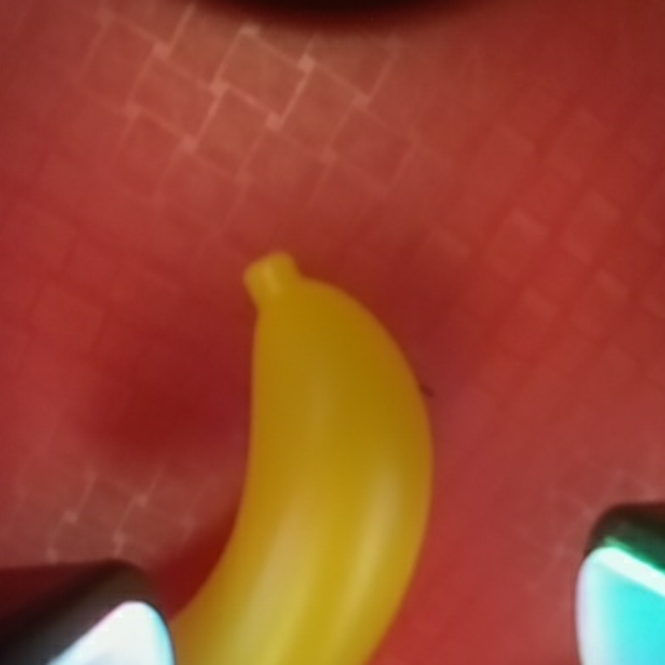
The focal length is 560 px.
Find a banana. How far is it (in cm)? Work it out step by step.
Pixel: (296, 606)
Edge pixels: (236, 523), (415, 561)
Apparent size = sqrt((415 - 236)**2 + (561 - 523)**2) = 183 px
Real size ~ 2.4 cm
Distance from the camera = focal length * real size / apparent size = 560 * 2.4 / 183 = 7.3 cm
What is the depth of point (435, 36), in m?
0.071
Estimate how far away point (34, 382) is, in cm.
7.9
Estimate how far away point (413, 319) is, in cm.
8.2
